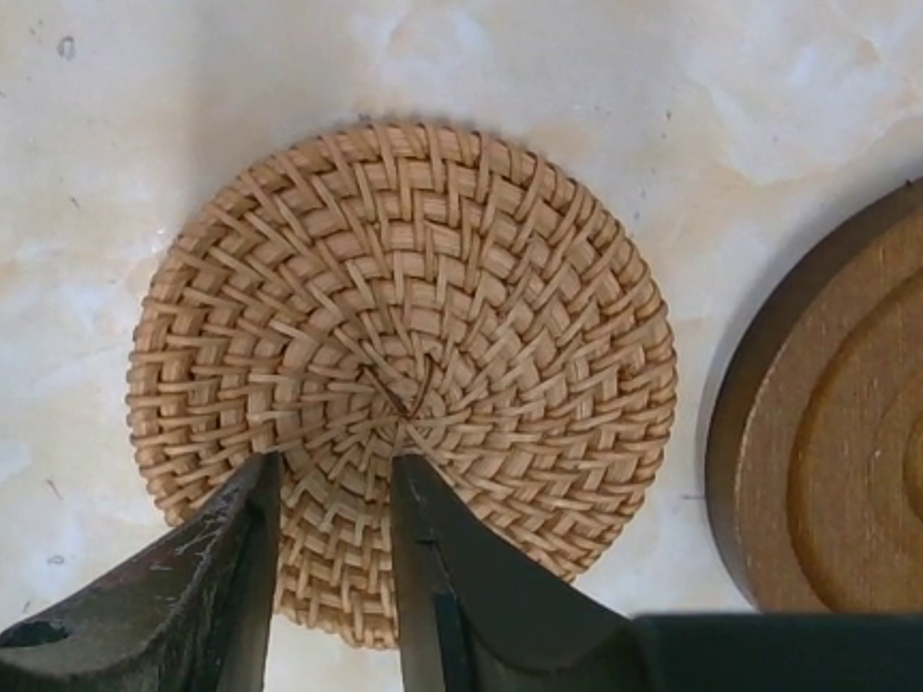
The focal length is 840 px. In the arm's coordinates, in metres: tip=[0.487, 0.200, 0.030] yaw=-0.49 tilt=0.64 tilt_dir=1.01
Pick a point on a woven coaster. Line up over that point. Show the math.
Woven coaster: at (399, 318)
Where the gripper would land: (333, 452)
Gap right in the picture: about 0.012 m
Gap up in the picture: about 0.024 m
Picture right, in the arm's axes = (cos(yaw), sin(yaw)) = (cos(-0.49), sin(-0.49)) = (0.882, -0.471)
Picture up, in the arm's axes = (-sin(yaw), cos(yaw)) = (0.471, 0.882)
Move = gap right * picture right + gap up * picture up = 0.012 * (0.882, -0.471) + 0.024 * (0.471, 0.882) = (0.022, 0.016) m
Target = tip + move = (0.487, 0.200) + (0.022, 0.016) = (0.509, 0.216) m
Length of the move = sqrt(0.022^2 + 0.016^2) = 0.027 m
Already lined up (within 0.02 m)? 0.027 >= 0.02, so no
